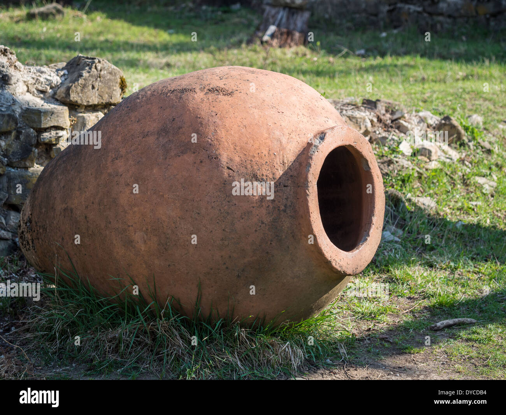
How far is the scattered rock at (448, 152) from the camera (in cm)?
548.8
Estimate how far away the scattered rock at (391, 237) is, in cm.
435.9
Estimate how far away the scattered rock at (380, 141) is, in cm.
526.6
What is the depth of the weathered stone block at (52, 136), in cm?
382.0
